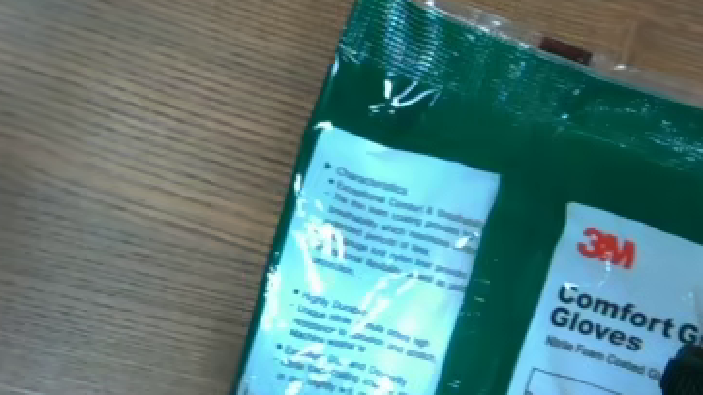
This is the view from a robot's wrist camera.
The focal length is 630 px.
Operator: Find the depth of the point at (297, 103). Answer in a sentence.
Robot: Along the camera's viewing axis, the point at (297, 103) is 18.3 cm out.
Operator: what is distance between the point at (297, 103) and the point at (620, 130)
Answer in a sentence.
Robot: The segment joining the point at (297, 103) and the point at (620, 130) has a length of 9.3 cm.
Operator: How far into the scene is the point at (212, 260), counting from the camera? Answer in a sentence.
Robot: In this image, the depth of the point at (212, 260) is roughly 18.2 cm.
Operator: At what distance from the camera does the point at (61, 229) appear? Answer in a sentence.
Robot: The estimated depth of the point at (61, 229) from the camera is 17.9 cm.
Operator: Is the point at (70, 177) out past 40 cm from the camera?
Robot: no
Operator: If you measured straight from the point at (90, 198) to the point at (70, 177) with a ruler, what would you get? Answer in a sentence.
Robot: The distance separating the point at (90, 198) and the point at (70, 177) is roughly 0.8 cm.
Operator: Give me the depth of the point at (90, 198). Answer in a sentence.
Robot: Relative to the camera, the point at (90, 198) sits at a depth of 18.0 cm.
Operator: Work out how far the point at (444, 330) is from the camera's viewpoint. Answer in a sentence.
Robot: Along the camera's viewing axis, the point at (444, 330) is 17.3 cm out.
